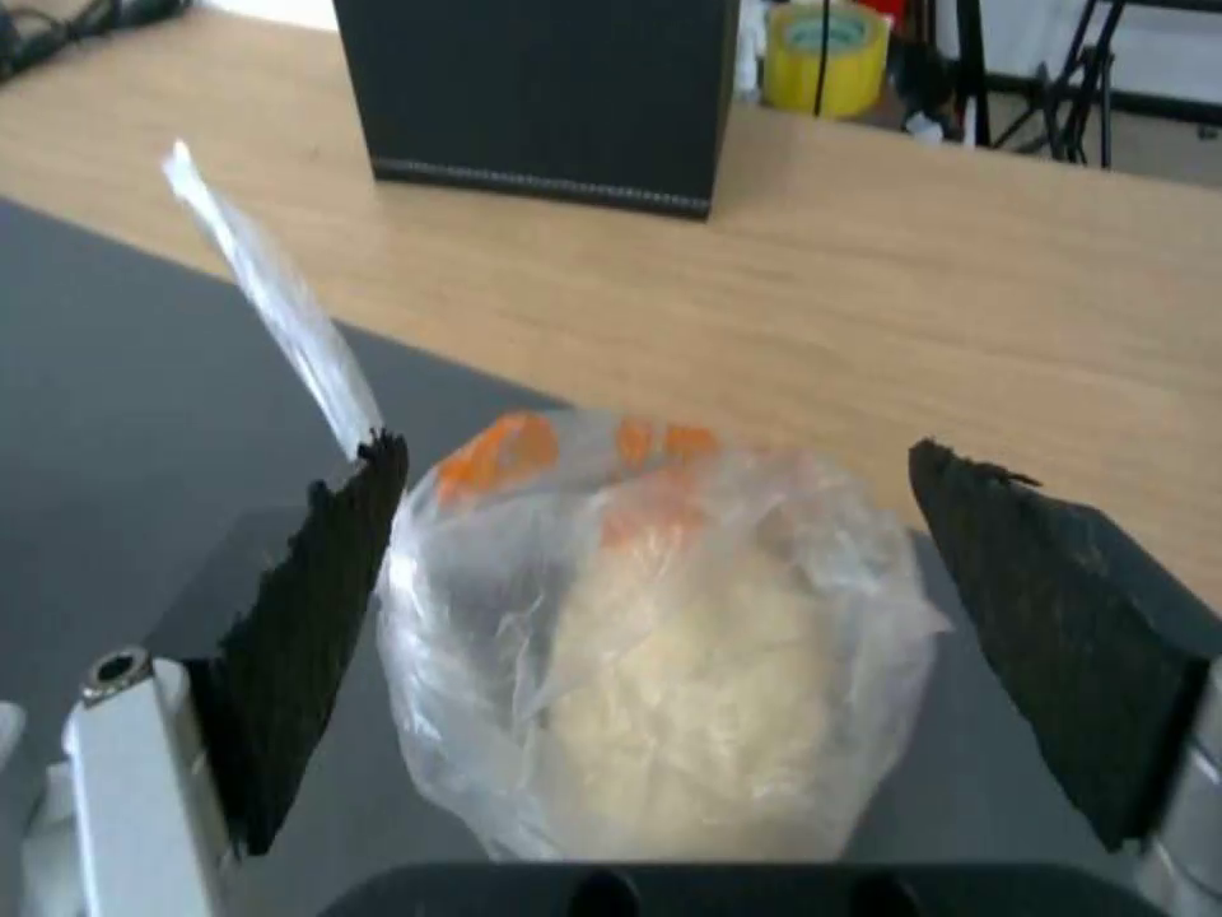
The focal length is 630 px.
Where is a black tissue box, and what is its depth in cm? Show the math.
Location: (579, 99)
Edges: (359, 108), (727, 108)
Size in the image = 727 - 359 = 368 px
Physical size ≈ 20.4 cm
Depth = focal length × physical size / size in the image = 630 × 20.4 / 368 = 34.9 cm
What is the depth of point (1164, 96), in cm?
203.2
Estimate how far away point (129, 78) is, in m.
0.442
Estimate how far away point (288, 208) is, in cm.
34.1
